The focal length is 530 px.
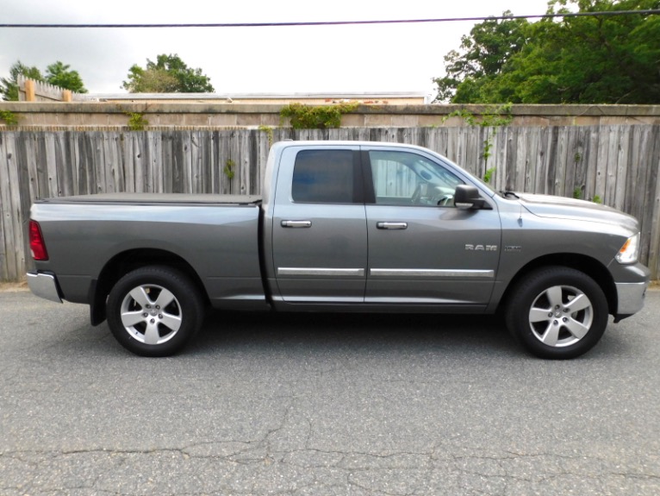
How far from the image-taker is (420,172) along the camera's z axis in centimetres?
483

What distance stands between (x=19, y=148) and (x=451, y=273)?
6442mm

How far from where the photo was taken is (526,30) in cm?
2320

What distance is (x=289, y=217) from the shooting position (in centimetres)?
463

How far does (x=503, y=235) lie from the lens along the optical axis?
455 centimetres

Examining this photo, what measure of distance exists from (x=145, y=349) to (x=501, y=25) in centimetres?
5459

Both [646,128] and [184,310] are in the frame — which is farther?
[646,128]

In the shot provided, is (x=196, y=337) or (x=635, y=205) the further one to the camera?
(x=635, y=205)

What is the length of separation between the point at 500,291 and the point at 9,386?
4.09m

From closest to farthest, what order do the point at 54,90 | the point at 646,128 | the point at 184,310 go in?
1. the point at 184,310
2. the point at 646,128
3. the point at 54,90

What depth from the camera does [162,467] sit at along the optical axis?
300cm

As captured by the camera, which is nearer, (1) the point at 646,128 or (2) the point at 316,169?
(2) the point at 316,169

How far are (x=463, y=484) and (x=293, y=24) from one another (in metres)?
9.61

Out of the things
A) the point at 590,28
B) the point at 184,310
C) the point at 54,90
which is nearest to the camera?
the point at 184,310

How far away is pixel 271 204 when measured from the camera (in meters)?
4.70

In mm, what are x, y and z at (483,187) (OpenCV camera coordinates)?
(1379, -541, 4738)

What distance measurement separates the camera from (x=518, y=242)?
4.55 meters

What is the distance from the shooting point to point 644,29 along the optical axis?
18734mm

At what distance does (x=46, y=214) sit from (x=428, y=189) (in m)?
3.41

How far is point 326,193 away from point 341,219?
1.03 feet

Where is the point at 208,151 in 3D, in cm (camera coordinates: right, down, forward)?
(-177, -140, 767)

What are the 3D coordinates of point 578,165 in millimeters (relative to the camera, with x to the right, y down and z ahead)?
(3573, -1189, 7594)

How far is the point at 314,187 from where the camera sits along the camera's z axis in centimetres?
479
